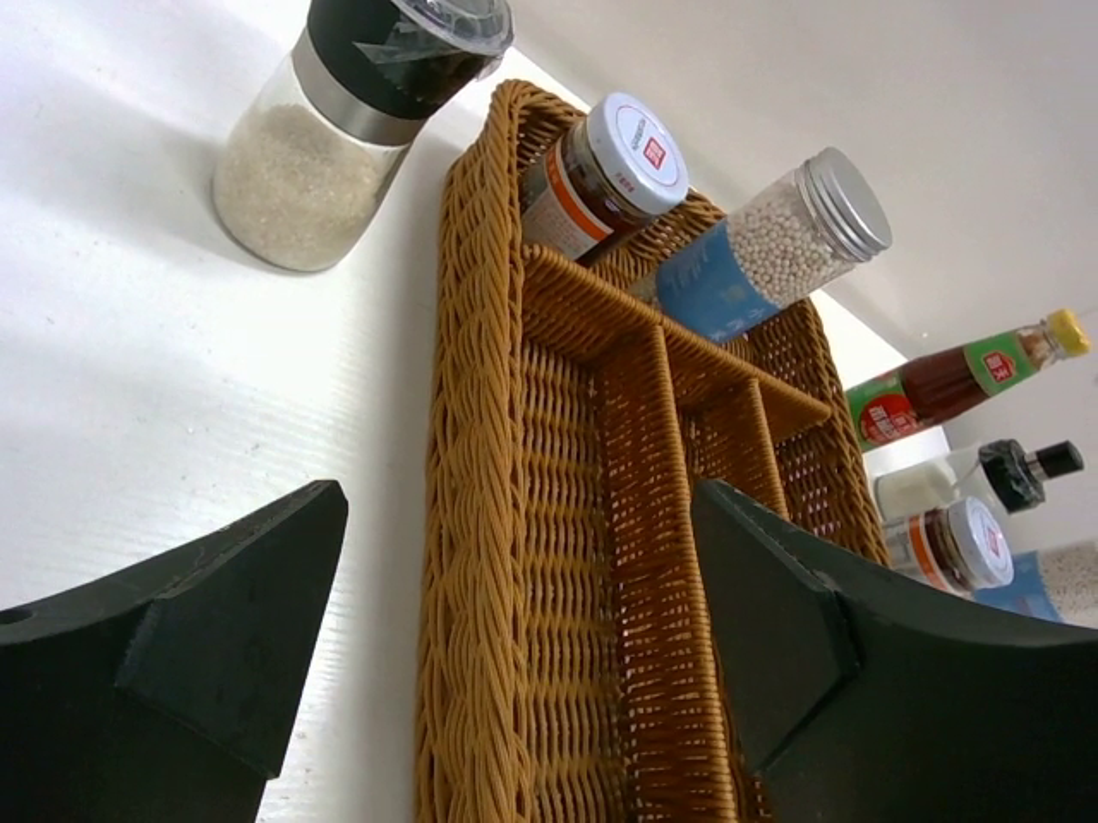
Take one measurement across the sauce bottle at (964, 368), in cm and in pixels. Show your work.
True size ≈ 4.4 cm
Edge pixels: (956, 346), (979, 404)
Size in the image = √((979 − 956)² + (404 − 346)²) = 62 px
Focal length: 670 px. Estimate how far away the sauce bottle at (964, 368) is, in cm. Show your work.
Distance = focal length × true size ÷ size in the image = 670 × 4.4 ÷ 62 = 47.5 cm
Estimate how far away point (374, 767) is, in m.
0.228
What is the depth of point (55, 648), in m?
0.063
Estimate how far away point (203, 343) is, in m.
0.249
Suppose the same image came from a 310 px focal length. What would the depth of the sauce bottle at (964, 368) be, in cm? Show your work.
Distance = focal length × true size ÷ size in the image = 310 × 4.4 ÷ 62 = 22.0 cm
